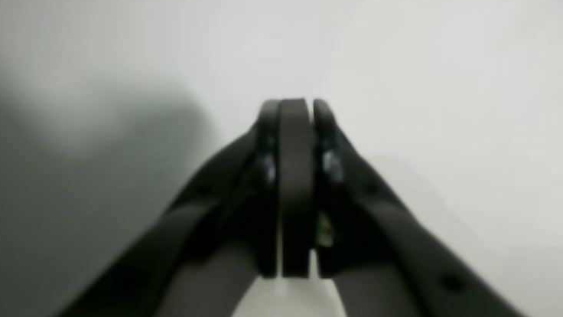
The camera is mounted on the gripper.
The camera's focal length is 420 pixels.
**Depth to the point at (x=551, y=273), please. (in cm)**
Close to 14.6 centimeters.

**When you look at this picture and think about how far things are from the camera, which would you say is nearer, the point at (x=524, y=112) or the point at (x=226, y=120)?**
That's the point at (x=524, y=112).

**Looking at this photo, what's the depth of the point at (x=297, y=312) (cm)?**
Roughly 17.2 centimeters.

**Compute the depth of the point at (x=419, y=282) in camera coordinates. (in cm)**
Looks like 6.2 centimeters.

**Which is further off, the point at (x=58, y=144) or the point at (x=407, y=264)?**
That's the point at (x=58, y=144).

